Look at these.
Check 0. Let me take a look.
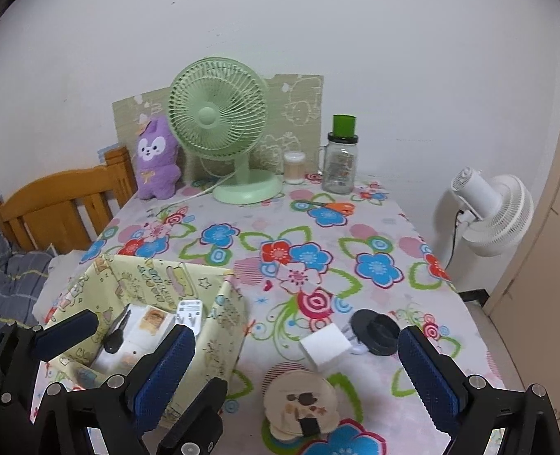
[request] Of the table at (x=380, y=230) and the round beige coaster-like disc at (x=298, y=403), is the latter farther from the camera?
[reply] No.
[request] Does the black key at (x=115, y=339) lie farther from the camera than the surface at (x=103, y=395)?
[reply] Yes.
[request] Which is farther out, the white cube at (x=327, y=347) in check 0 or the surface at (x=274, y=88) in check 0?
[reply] The surface at (x=274, y=88) in check 0.
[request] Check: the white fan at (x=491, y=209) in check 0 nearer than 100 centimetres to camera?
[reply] Yes.
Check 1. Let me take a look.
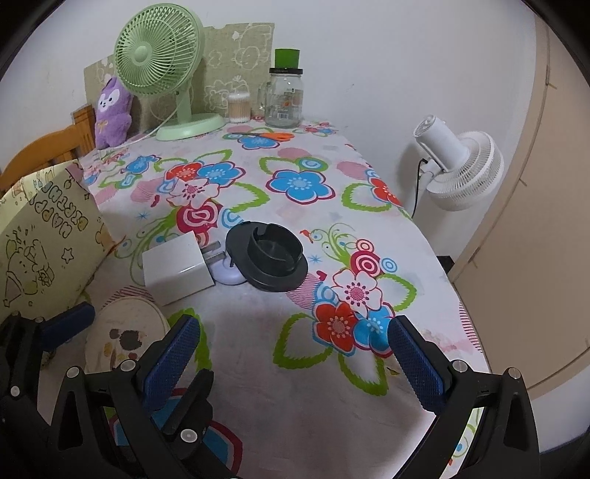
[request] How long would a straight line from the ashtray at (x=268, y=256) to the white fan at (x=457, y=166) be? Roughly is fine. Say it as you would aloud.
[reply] Sixty-one centimetres.
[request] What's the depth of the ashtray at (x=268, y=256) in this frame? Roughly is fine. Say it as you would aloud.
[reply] Fifteen centimetres.
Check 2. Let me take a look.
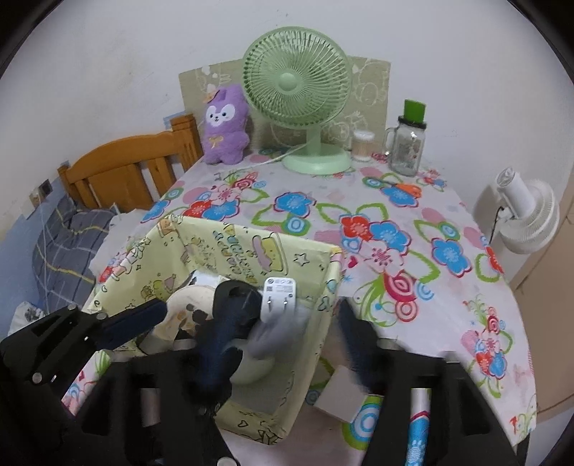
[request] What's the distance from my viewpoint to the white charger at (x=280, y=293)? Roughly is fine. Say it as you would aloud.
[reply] Nineteen centimetres.
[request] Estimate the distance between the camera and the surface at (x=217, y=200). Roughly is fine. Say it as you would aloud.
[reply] Forty-two centimetres.
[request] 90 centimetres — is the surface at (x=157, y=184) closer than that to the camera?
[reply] Yes.
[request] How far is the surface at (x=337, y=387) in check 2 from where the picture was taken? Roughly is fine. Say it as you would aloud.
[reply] Seventeen centimetres.
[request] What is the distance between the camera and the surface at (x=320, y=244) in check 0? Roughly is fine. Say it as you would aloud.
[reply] Forty-three centimetres.
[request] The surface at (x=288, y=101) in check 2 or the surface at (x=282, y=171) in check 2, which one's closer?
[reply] The surface at (x=288, y=101) in check 2.
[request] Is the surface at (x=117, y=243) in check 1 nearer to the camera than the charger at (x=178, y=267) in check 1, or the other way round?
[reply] The charger at (x=178, y=267) in check 1.
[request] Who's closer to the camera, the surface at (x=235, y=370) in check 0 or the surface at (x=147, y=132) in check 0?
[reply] The surface at (x=235, y=370) in check 0.
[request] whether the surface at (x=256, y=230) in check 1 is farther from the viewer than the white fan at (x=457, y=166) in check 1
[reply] No.
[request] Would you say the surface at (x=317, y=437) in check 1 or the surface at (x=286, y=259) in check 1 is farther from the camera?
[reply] The surface at (x=286, y=259) in check 1.
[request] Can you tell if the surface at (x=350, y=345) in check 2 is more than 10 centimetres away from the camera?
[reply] No.
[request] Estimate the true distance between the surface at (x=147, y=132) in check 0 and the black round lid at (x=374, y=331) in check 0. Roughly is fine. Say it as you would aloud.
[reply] Sixty-eight centimetres.
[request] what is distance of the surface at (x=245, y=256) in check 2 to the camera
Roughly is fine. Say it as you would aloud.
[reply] Twenty-two centimetres.
